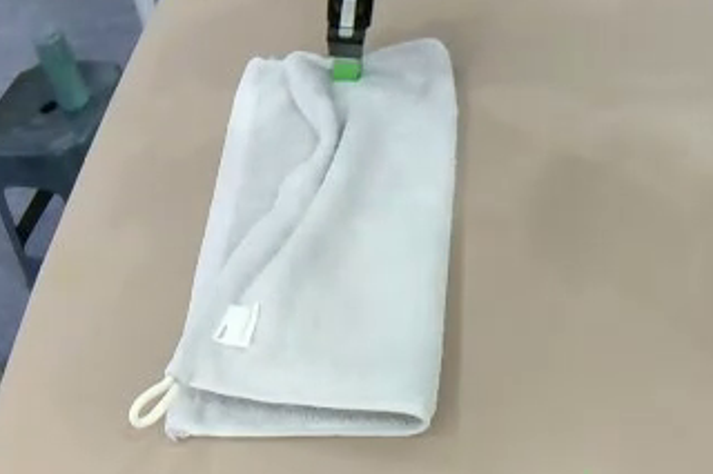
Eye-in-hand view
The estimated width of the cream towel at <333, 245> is 0.175m.
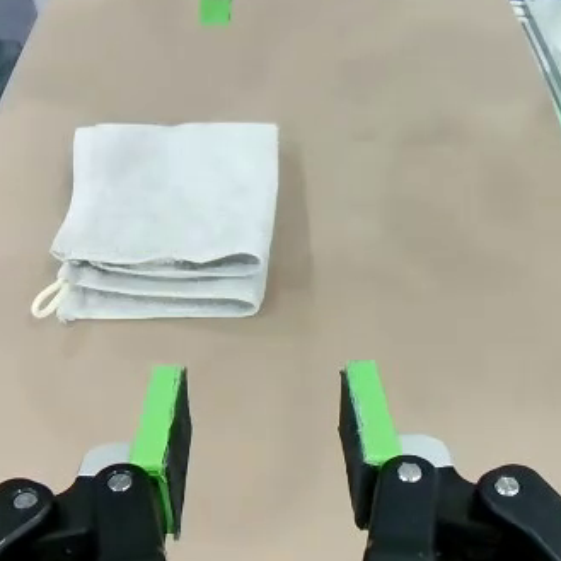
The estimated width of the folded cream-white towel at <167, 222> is 0.179m.
